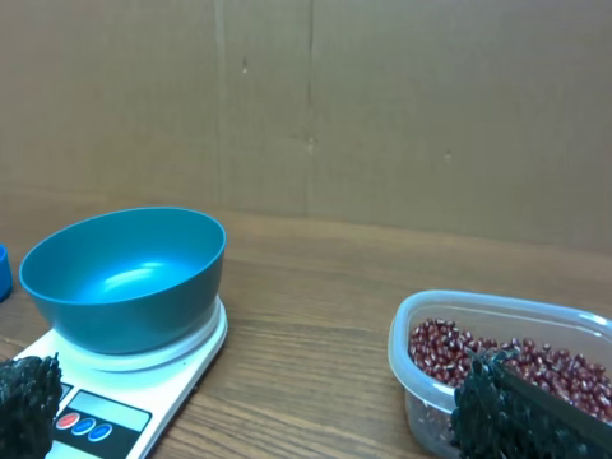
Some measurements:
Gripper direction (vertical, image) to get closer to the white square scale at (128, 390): down.
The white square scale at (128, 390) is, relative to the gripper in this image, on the left.
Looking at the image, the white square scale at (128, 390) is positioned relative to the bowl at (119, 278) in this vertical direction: down.
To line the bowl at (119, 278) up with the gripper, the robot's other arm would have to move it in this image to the right.
